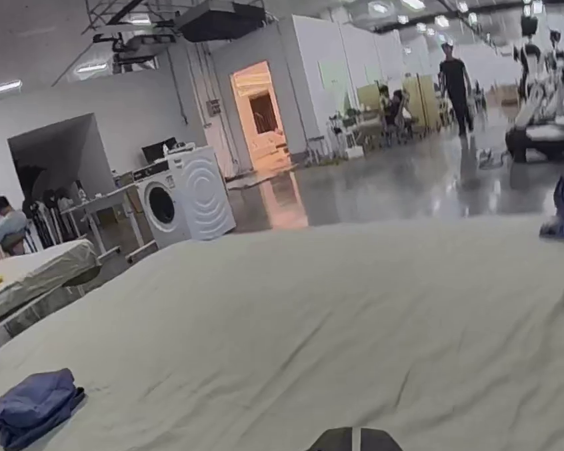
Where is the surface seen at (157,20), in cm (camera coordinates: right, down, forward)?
(-263.8, -414.8, 687.8)

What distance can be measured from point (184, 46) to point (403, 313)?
27.285 ft

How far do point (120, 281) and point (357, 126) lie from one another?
610.8 centimetres

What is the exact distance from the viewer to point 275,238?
1.29 m

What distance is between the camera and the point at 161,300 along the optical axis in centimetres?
101.0

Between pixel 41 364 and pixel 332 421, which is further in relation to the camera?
pixel 41 364

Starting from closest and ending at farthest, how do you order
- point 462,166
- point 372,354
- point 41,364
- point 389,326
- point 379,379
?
point 379,379, point 372,354, point 389,326, point 41,364, point 462,166

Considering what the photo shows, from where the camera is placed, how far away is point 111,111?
703.6cm

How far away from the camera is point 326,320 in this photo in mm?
661

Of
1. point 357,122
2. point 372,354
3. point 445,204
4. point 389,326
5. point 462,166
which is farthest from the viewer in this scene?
point 357,122

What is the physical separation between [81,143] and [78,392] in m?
7.66

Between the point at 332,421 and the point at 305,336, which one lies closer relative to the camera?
the point at 332,421

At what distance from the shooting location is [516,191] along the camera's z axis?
2641 mm

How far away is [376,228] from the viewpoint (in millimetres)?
1100

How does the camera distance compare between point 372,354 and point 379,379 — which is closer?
point 379,379

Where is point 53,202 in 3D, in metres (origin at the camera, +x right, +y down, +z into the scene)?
(-4.109, -0.528, 6.142)

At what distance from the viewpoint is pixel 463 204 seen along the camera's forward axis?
2.70 metres

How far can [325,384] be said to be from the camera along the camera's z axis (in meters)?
0.49

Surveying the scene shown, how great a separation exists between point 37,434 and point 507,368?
77.1 centimetres

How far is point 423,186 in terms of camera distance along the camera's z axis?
11.677 ft

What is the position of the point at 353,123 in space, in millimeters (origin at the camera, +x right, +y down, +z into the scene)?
(1299, -1955, 6987)

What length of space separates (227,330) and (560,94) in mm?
4107

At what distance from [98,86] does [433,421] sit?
8.18m
